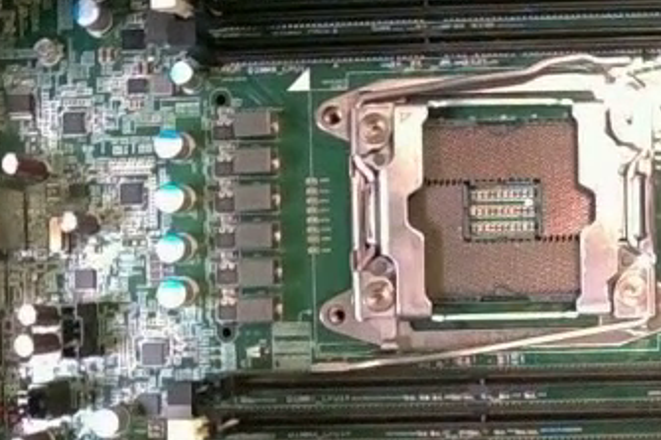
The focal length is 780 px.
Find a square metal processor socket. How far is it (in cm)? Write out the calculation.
Pixel: (496, 208)
Edge pixels: (353, 217), (656, 198)
Span in pixels = sqrt((656 - 353)**2 + (217 - 198)**2) = 304 px
True span ~ 8.3 cm
Depth = focal length * true span / span in pixels = 780 * 8.3 / 304 = 21.3 cm
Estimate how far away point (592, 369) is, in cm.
21.5
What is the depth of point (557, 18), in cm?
21.4
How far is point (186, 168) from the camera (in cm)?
22.0
